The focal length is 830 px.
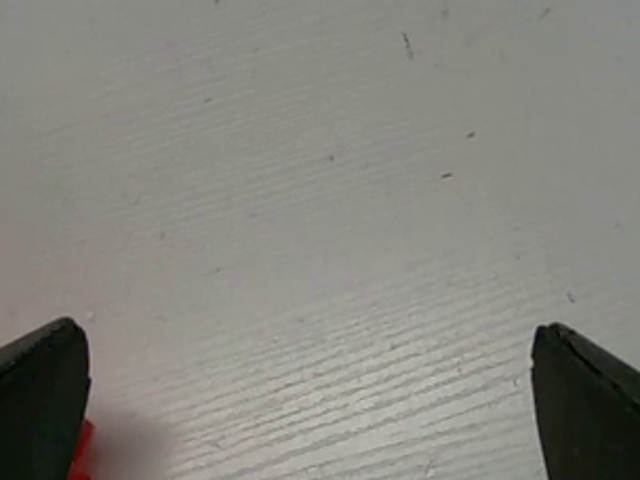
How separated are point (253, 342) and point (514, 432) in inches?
4.38

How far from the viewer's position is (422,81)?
0.374m

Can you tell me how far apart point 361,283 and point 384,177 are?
0.049 metres

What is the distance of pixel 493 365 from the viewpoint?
1.054ft

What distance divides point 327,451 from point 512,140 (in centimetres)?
15.3

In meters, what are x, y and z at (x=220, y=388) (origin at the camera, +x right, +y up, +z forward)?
(-0.041, -0.061, 0.340)

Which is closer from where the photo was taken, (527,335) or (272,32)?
(527,335)

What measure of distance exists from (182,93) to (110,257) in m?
0.086

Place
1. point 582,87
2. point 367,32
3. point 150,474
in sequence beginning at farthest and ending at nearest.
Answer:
point 367,32
point 582,87
point 150,474

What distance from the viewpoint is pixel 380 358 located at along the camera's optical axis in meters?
0.331

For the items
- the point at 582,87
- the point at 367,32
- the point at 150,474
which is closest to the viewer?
the point at 150,474

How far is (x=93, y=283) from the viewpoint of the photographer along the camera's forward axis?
368mm

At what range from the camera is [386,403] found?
0.324 metres

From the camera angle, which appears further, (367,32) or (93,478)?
(367,32)

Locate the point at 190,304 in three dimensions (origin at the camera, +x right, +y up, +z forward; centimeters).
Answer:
(-5.5, -2.8, 35.6)

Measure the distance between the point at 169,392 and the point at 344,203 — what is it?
10.9 centimetres

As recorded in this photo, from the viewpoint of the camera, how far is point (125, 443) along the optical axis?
0.339 meters

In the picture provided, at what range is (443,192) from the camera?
0.352 meters

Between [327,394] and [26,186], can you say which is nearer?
[327,394]

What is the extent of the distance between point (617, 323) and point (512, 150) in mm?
86

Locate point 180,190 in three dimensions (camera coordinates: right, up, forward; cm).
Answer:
(-6.3, 2.2, 37.7)

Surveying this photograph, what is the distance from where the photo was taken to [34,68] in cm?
41.8

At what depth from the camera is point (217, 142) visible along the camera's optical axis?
1.255 ft
